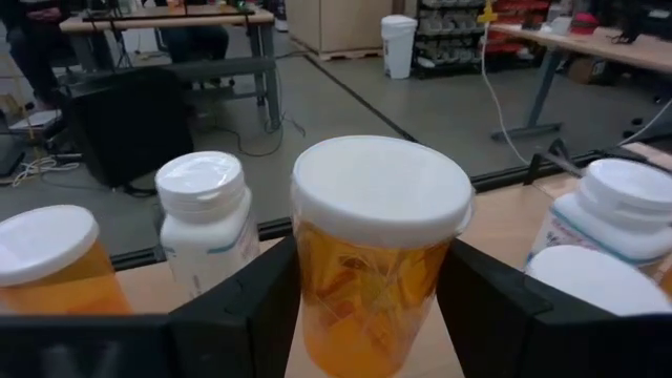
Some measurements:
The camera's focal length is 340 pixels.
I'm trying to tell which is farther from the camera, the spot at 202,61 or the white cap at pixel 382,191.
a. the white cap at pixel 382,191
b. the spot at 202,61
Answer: b
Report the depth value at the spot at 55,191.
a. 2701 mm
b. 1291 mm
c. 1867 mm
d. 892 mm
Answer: c
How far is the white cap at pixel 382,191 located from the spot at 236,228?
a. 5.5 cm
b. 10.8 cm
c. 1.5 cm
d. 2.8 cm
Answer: b
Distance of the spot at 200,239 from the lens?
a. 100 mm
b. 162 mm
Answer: b
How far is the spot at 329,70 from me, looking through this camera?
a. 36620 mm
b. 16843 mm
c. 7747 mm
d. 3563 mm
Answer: d
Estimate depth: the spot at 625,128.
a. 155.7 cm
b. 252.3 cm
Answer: b
